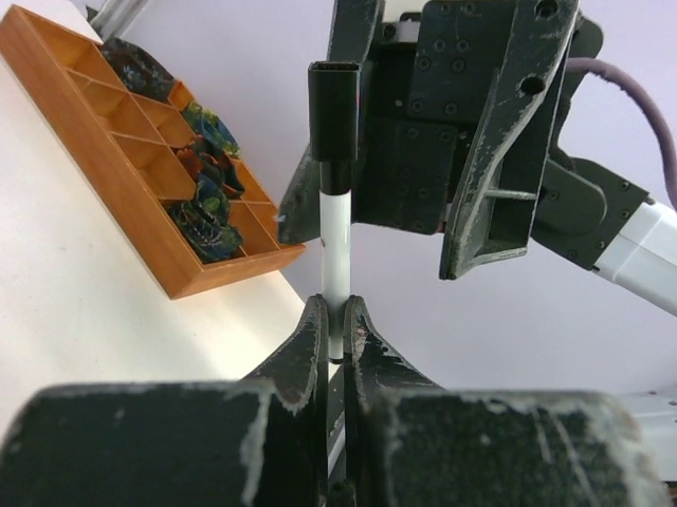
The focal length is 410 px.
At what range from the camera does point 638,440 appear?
32mm

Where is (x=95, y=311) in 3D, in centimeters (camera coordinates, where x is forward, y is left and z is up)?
(32.3, 19.7, -4.6)

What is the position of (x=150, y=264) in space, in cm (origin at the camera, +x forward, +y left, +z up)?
(39.9, 18.9, -1.2)

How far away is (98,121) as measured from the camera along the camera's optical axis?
1.323ft

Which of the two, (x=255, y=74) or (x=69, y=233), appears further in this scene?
(x=255, y=74)

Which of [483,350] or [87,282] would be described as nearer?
[87,282]

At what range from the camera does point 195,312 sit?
16.31 inches

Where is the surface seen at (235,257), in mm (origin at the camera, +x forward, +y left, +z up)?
(466, 124, -5)

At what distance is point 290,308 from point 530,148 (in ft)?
1.483

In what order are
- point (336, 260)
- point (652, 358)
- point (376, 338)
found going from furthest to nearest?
1. point (652, 358)
2. point (336, 260)
3. point (376, 338)

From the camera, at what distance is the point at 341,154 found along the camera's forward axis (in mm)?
108

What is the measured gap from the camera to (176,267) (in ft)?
1.282

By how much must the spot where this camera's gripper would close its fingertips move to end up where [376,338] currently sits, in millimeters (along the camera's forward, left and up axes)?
(-45, -10, -2)

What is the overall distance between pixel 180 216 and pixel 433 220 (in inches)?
11.98

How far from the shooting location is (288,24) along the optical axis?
62.8 cm

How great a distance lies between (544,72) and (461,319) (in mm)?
517

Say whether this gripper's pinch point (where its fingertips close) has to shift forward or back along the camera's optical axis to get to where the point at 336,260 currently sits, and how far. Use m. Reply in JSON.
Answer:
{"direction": "back", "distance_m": 0.023}

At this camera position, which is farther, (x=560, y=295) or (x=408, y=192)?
(x=560, y=295)

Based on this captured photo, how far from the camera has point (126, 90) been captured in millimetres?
484

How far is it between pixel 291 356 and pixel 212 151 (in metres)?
0.492

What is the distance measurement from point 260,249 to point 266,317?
0.090m

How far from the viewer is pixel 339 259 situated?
0.127m

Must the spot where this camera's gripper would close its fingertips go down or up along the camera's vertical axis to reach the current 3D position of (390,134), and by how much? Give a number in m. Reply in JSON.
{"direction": "up", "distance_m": 0.072}

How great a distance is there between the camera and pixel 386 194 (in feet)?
0.629

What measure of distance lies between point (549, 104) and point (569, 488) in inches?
6.46

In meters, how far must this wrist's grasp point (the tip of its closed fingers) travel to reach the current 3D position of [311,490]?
0.079

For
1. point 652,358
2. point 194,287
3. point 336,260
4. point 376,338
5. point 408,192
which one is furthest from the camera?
point 652,358
